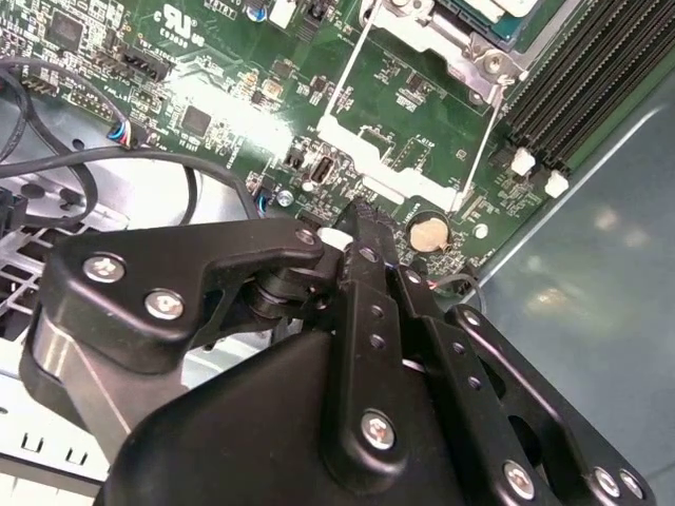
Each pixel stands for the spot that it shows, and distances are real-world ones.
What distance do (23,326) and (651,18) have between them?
27.5cm

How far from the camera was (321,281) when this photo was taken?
112 millimetres

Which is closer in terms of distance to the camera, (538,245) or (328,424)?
(328,424)

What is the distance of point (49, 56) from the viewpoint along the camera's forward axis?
17.1 centimetres

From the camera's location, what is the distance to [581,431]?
91mm

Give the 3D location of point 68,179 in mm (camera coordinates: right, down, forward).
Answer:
(-140, -37, 216)

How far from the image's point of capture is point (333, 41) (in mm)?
168

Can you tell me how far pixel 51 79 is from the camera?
0.580ft

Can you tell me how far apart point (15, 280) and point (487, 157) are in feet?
0.707

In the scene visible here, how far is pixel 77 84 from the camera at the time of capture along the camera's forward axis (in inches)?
6.98

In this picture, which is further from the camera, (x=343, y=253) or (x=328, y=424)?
(x=343, y=253)

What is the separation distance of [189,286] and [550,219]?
182 mm

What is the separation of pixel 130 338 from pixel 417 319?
2.57 inches

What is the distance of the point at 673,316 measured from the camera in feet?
0.433

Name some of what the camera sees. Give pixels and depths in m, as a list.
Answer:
- locking levers (485,139): 0.187 m

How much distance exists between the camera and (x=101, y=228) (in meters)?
0.225

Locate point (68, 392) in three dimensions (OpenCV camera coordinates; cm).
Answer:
(-4.5, 2.4, 6.9)

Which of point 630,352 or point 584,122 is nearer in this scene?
point 630,352
